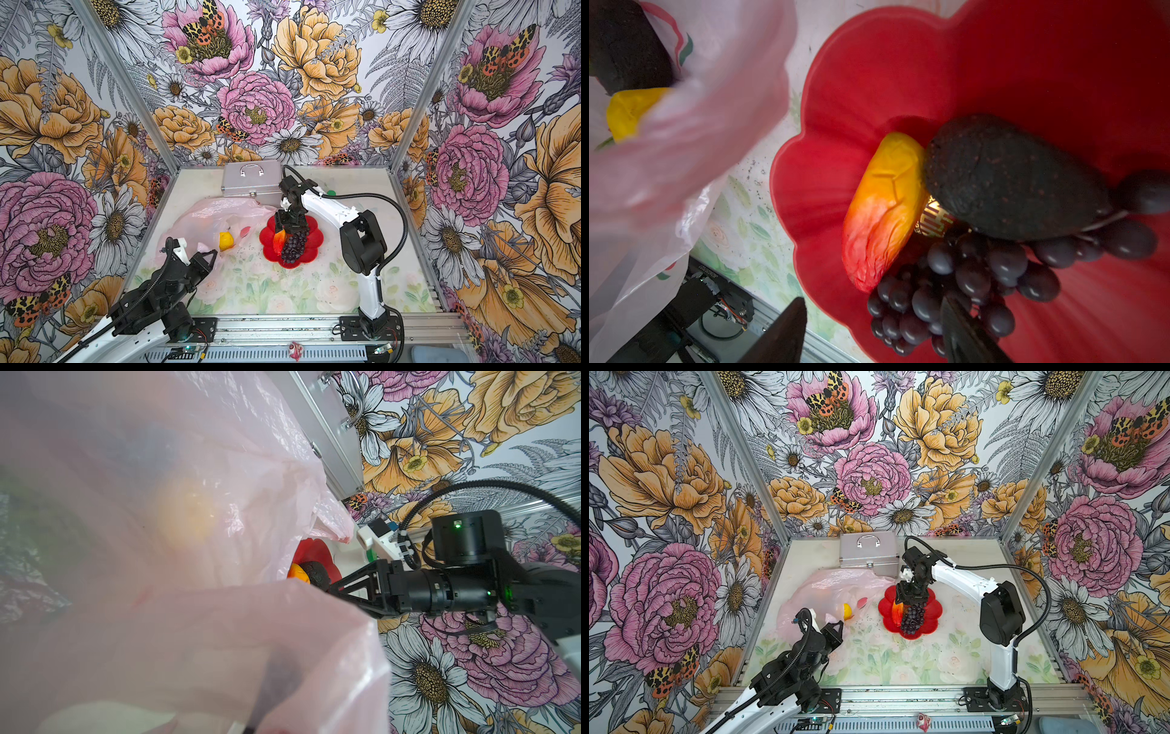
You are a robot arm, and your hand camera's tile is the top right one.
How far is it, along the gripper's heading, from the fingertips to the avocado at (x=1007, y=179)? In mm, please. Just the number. 14
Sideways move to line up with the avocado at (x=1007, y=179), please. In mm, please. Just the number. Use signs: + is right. 53
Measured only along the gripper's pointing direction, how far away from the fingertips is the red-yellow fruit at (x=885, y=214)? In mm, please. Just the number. 45
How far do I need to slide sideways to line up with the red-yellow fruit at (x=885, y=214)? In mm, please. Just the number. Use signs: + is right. 5
